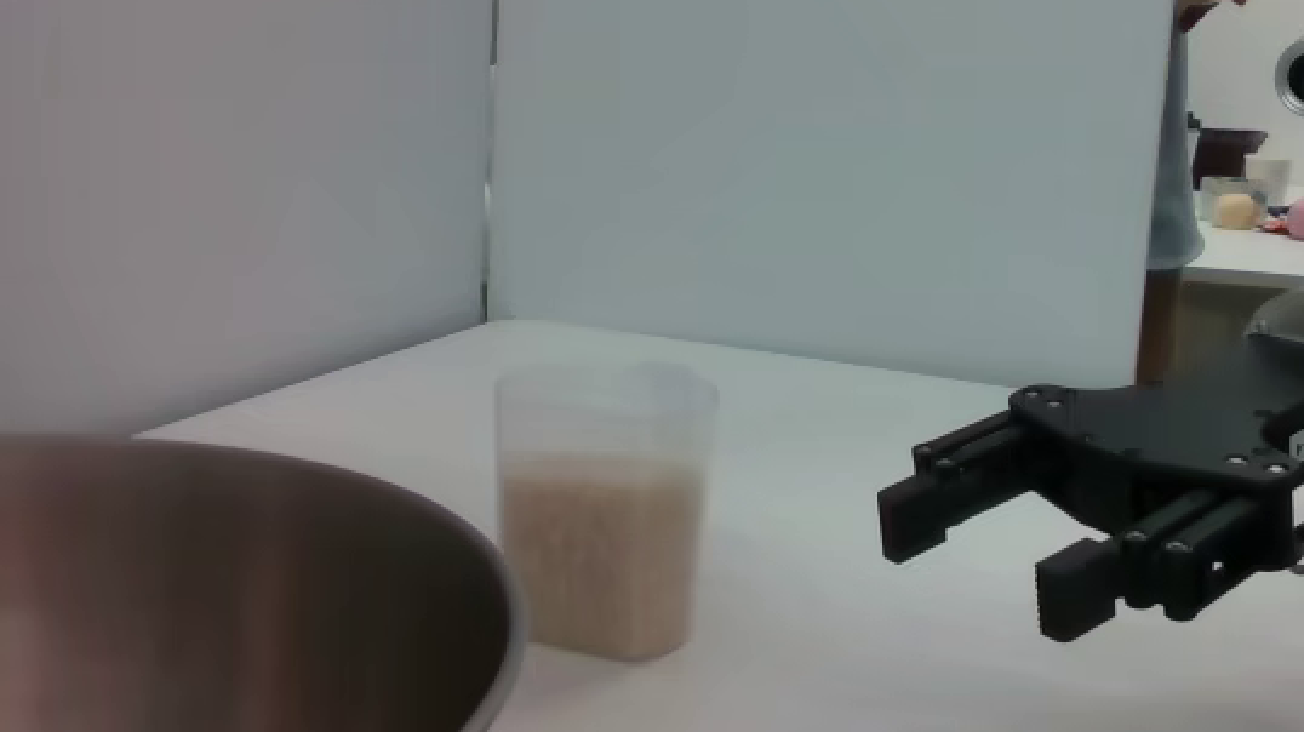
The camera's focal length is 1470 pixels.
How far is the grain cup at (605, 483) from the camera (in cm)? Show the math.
Actual span ≈ 8.7 cm
Edge pixels: (605, 364), (605, 658)
Span in the image = 658 - 364 = 294 px
Depth = focal length * actual span / span in the image = 1470 * 8.7 / 294 = 43.5 cm
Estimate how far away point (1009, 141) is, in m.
0.78
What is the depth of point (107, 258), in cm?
62.1
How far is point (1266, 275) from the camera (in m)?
1.41
